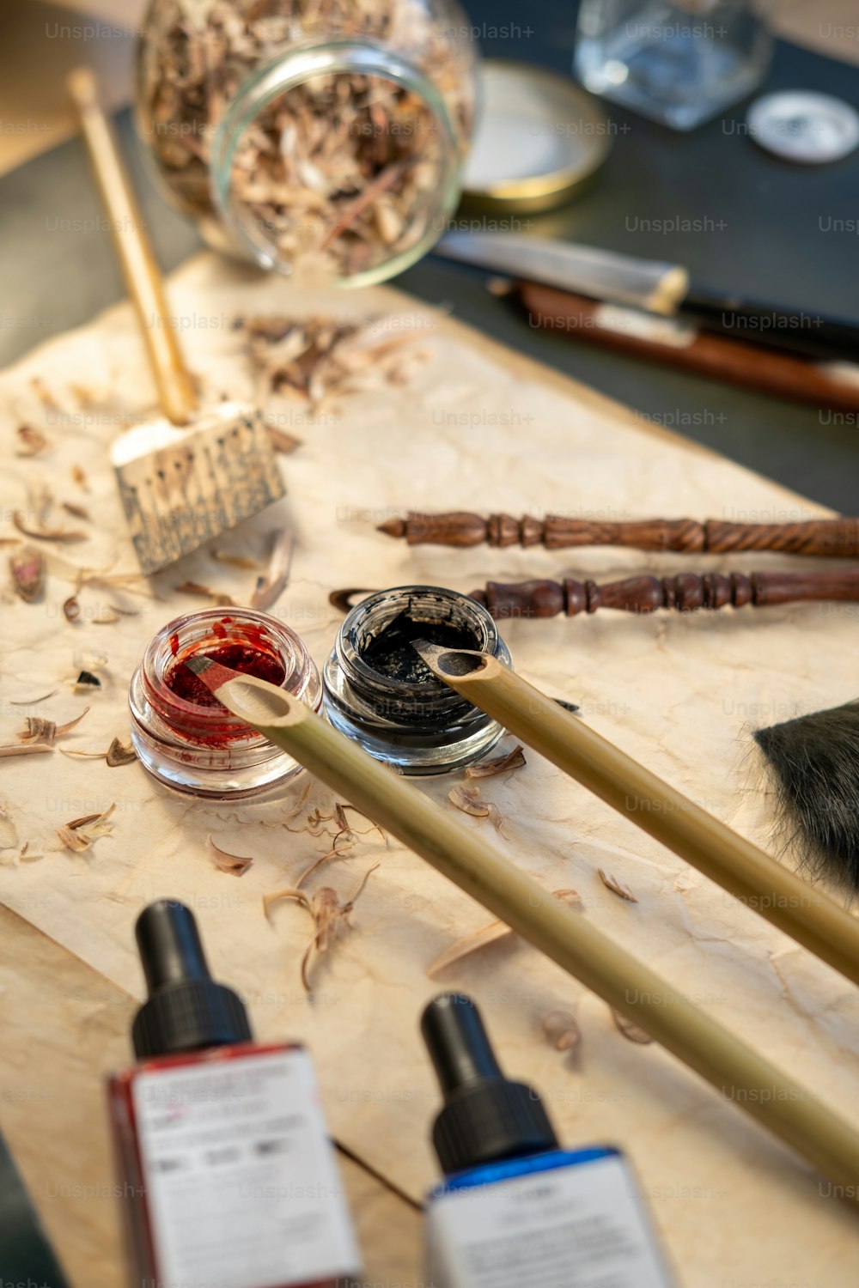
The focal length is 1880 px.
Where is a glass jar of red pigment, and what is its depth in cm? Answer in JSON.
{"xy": [198, 716], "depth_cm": 36.3}
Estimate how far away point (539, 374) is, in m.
0.462
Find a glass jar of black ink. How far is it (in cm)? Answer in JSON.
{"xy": [406, 684], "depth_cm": 36.6}
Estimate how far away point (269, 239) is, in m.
0.452
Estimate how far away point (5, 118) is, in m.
0.523
